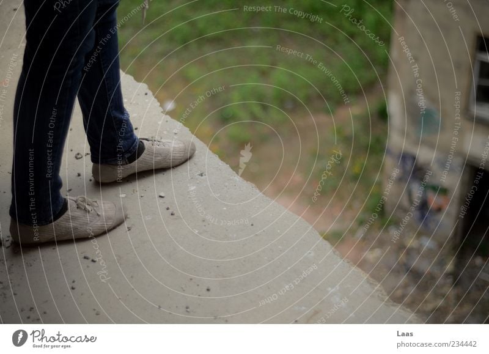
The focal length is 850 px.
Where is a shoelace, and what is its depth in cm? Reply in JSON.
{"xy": [86, 204], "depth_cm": 192.3}
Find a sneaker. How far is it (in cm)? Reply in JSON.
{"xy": [71, 222], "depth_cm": 188.8}
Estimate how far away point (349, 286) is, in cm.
188.0
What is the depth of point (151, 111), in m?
2.165
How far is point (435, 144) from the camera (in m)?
2.757
